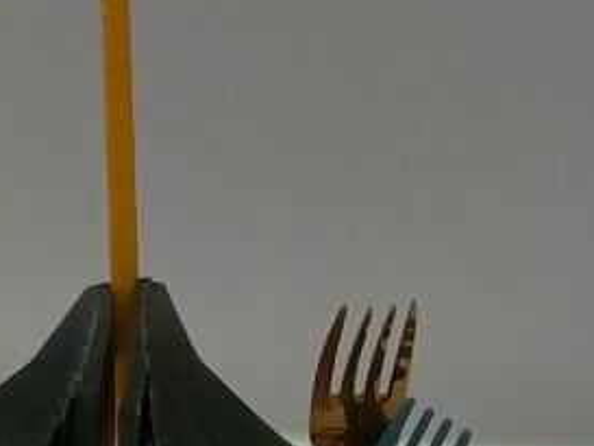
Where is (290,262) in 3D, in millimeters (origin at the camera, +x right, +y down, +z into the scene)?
(-3, 16, 352)

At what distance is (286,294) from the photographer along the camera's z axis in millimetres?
366

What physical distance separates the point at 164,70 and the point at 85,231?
3.55 inches

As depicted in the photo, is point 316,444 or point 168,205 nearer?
point 316,444

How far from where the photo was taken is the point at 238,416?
90 millimetres

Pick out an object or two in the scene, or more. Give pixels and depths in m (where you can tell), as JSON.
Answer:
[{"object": "thin orange stick", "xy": [114, 103]}, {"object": "copper fork", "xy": [373, 388], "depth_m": 0.219}, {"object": "teal fork", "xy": [423, 429]}]

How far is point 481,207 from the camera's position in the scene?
326 millimetres

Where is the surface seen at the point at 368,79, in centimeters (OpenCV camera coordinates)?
(2.3, -4.7, 29.0)

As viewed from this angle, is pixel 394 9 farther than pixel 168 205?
No

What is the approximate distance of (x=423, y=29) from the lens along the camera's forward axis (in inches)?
10.88

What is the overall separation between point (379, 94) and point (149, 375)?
0.680 feet

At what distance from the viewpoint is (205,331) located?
38.6cm

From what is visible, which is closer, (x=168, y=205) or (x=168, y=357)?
(x=168, y=357)

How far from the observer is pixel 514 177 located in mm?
315

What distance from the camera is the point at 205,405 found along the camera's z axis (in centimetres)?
9.2

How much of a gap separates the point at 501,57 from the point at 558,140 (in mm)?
39

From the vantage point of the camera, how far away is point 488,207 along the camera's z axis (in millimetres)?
326

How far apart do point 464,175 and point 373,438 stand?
123 millimetres
